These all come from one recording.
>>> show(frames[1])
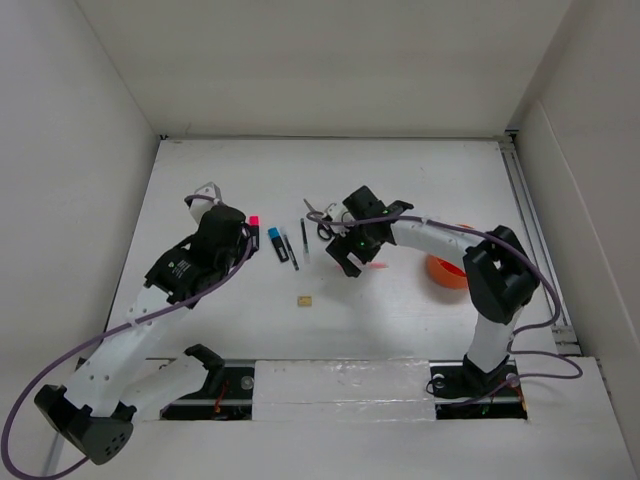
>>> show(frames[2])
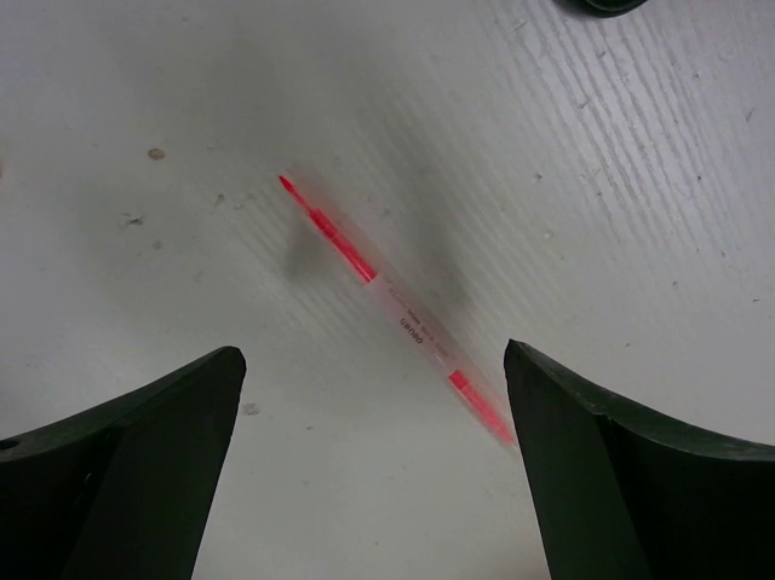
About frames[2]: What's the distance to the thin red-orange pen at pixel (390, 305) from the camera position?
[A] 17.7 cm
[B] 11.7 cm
A
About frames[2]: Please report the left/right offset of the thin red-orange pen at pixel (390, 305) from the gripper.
Right 0.6 cm
